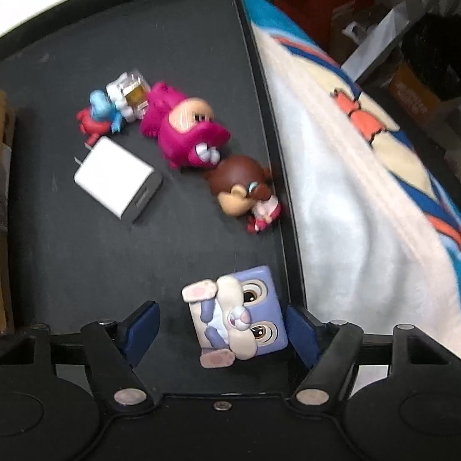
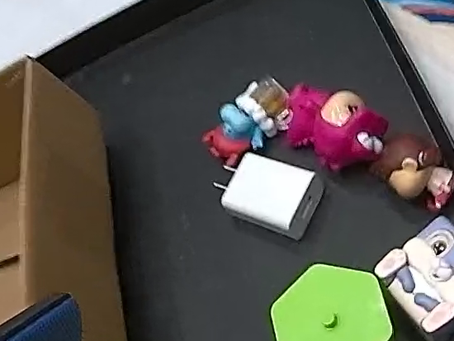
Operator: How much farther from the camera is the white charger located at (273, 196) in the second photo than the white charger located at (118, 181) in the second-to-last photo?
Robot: 16.5 cm
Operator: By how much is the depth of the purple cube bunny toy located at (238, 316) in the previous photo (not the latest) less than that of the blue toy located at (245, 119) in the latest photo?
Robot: 25.1 cm
